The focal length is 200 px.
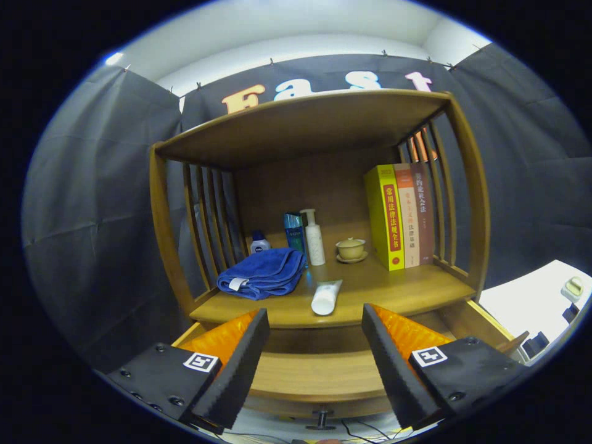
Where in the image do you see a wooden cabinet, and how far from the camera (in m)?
[472,179], 0.212 m

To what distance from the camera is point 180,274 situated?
0.306 m

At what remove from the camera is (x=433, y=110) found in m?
0.251

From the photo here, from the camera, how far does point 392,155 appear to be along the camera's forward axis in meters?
0.526

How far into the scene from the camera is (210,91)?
1.061m

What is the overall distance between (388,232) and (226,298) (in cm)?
38.4

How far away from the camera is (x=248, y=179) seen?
0.614 metres

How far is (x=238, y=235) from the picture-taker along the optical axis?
0.607 meters

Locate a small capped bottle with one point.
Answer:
(259, 242)

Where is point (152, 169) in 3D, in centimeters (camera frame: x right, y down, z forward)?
(-26.3, -11.2, 28.6)

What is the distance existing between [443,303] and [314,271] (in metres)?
0.328

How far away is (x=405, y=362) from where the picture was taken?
58mm

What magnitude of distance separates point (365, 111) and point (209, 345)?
15.82 inches

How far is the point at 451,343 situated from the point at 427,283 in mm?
300

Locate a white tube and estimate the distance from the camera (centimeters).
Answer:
(325, 297), 28.5 centimeters

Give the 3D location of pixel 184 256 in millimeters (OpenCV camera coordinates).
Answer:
(-541, 184, 859)

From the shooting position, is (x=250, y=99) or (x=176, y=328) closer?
(x=176, y=328)

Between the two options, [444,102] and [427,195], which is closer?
[444,102]

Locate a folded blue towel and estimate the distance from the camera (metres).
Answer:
(263, 272), 0.405 metres

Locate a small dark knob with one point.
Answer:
[321, 419]

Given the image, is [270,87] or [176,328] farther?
[270,87]

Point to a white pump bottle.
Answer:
[314, 237]

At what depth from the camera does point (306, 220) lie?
59.4 cm
